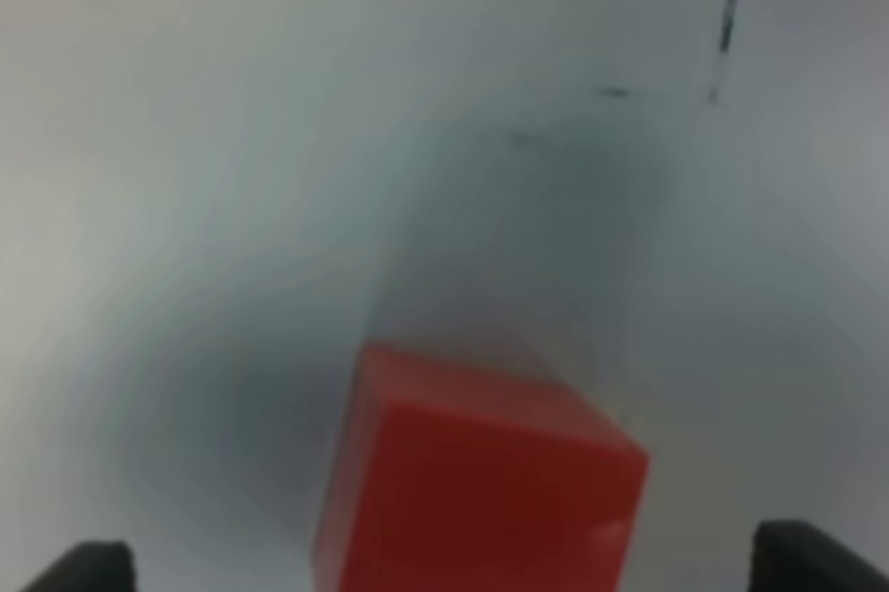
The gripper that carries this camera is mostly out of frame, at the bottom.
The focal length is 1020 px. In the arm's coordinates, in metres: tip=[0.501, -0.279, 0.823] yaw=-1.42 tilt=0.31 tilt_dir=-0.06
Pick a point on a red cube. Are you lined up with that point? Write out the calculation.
Red cube: pixel (479, 552)
Where the gripper would land: (400, 527)
Error right in the picture ≈ 0.012 m
Error up in the picture ≈ -0.004 m
Picture right, in the arm's axes = (cos(yaw), sin(yaw)) = (cos(-1.42), sin(-1.42)) = (0.150, -0.989)
Picture up, in the arm's axes = (-sin(yaw), cos(yaw)) = (0.989, 0.150)
Move = error right × picture right + error up × picture up = 0.012 × (0.150, -0.989) + (-0.004) × (0.989, 0.150) = (-0.002, -0.012) m
Target = tip + move = (0.501, -0.279) + (-0.002, -0.012) = (0.499, -0.291) m
Distance to move = √((-0.002)² + (-0.012)²) = 0.012 m
Lined up (within 0.02 m)? 0.012 < 0.02, so yes
